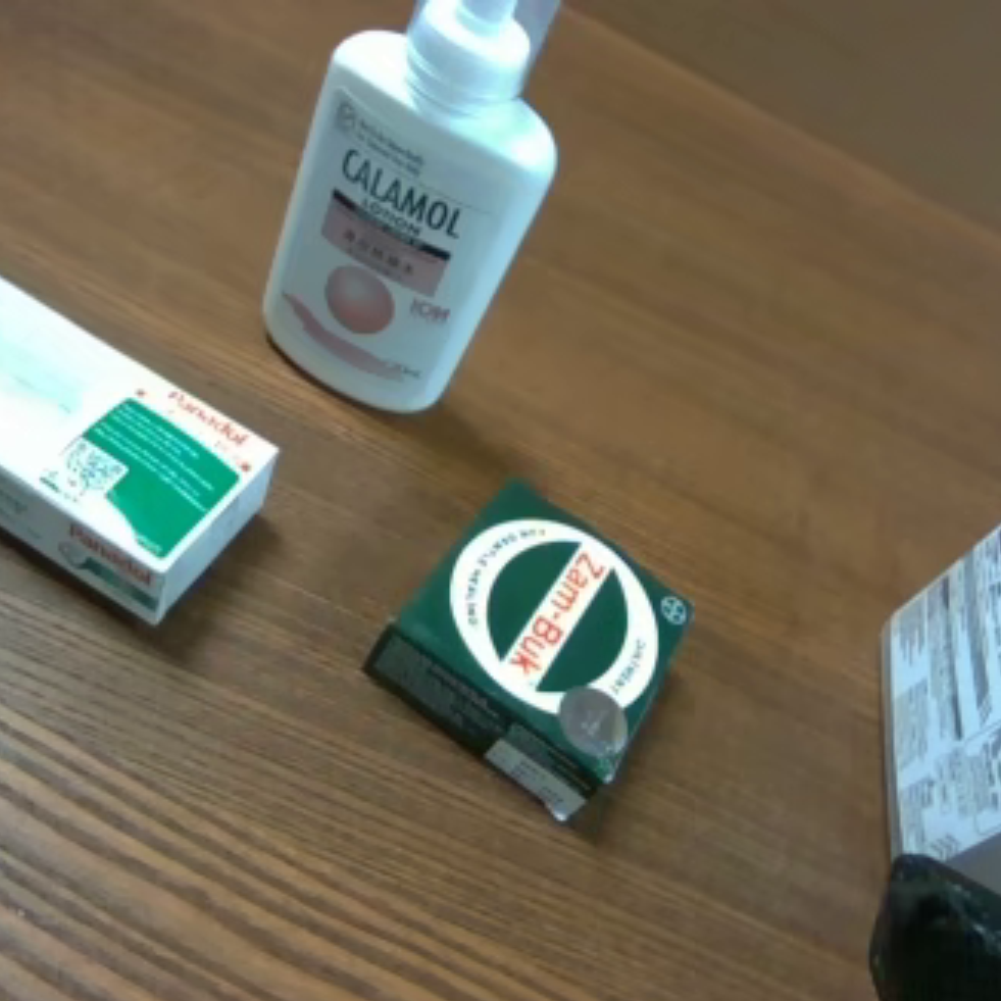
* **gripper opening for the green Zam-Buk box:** 0.06m
